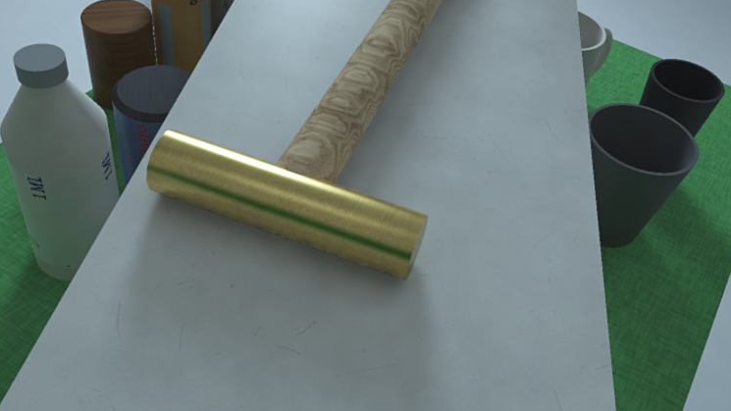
Prompt: Give me the depth of the cup at (641, 149). Round it.
Response: around 26 inches

Prompt: Give me the depth of the cylinder at (116, 43). Round it.
Response: around 26 inches

Prompt: Give me the depth of the bottle at (58, 160). Round it.
Response: around 19 inches

Prompt: Give me the depth of the can at (180, 6). Round it.
Response: around 26 inches

Prompt: Give me the depth of the point at (78, 260). Round it.
Response: around 21 inches

Prompt: Give me the depth of the point at (124, 123). Round it.
Response: around 21 inches

